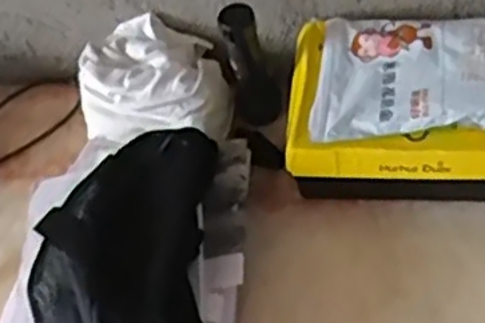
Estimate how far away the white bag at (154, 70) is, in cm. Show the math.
Endpoints: (78, 85), (229, 86)
True span ≈ 17.3 cm
Span in pixels = √((229 - 78)² + (86 - 85)²) = 151 px
Focal length ≈ 810 px
Depth = focal length · true span / span in pixels = 810 · 17.3 / 151 = 92.8 cm
